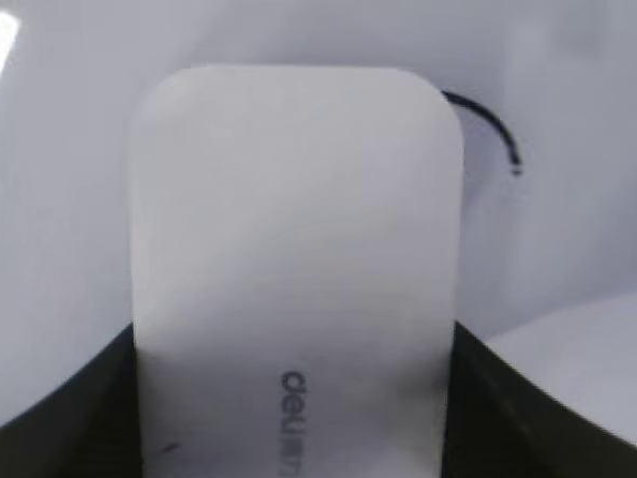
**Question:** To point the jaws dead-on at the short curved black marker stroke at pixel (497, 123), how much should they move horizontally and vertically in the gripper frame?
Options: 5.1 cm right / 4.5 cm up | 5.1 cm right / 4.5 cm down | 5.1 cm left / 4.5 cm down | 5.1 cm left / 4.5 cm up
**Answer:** 5.1 cm right / 4.5 cm up

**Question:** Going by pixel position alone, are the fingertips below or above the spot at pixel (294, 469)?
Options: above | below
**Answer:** above

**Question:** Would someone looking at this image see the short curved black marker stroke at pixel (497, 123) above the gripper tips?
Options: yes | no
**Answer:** yes

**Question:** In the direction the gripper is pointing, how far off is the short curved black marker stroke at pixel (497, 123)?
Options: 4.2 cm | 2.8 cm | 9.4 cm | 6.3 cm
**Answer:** 2.8 cm

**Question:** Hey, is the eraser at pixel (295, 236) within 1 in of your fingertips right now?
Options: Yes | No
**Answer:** No

